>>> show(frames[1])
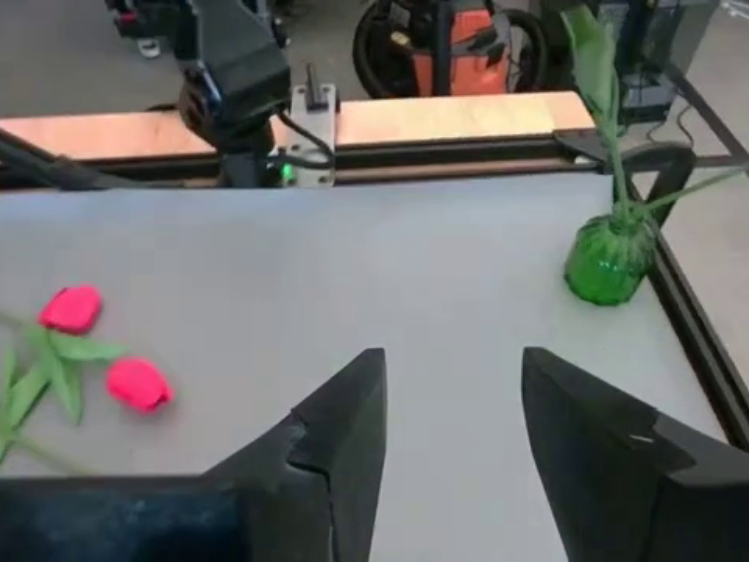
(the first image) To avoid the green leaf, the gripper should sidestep right.
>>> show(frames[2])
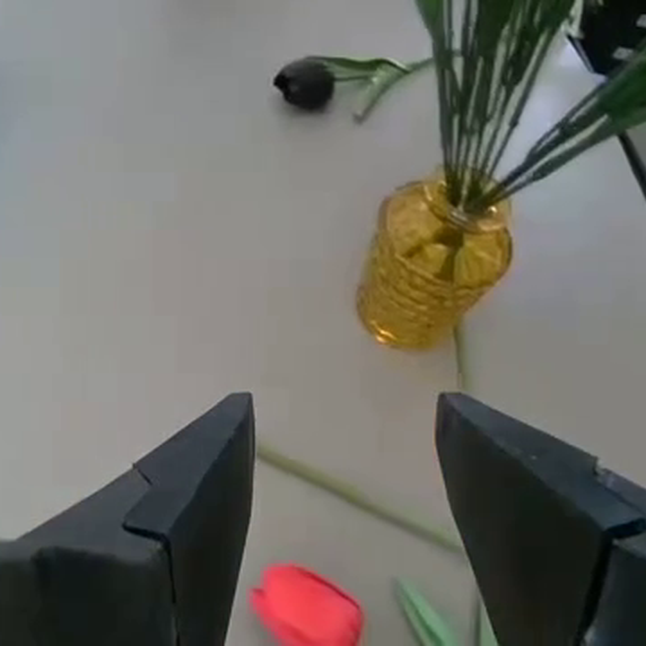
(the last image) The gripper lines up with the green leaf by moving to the right.
